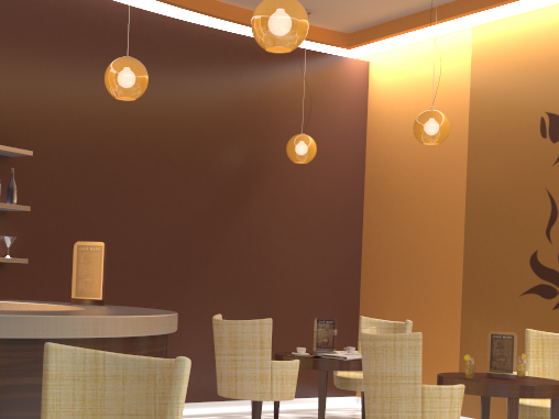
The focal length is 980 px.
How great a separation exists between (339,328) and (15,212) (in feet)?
13.5

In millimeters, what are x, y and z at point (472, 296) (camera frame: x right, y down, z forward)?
(1840, 836, 9459)

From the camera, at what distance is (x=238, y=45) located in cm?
994

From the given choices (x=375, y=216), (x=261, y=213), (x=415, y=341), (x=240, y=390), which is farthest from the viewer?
(x=375, y=216)

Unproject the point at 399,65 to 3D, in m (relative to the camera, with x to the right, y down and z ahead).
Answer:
(1.27, -1.52, 10.59)

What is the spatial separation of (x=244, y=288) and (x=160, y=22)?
2.75 meters

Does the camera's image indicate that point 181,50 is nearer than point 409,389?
No

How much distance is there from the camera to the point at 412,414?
6344 mm

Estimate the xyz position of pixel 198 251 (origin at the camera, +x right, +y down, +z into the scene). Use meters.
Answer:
(-0.79, 0.41, 9.52)

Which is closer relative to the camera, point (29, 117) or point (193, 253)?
point (29, 117)

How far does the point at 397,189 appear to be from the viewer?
1045cm

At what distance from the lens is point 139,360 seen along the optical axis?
3.66 meters

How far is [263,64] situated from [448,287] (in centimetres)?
293

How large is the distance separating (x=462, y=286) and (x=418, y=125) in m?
2.12

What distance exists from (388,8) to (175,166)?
101 inches

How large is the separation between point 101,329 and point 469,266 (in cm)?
571

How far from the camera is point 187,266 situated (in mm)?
9426

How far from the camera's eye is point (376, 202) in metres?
10.7

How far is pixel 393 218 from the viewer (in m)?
10.5

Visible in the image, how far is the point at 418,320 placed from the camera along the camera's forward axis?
1003cm

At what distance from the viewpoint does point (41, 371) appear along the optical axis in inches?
167

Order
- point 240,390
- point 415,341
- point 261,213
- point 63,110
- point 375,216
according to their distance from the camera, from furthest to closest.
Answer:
point 375,216 > point 261,213 > point 63,110 > point 240,390 > point 415,341

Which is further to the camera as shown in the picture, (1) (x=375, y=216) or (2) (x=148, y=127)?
(1) (x=375, y=216)
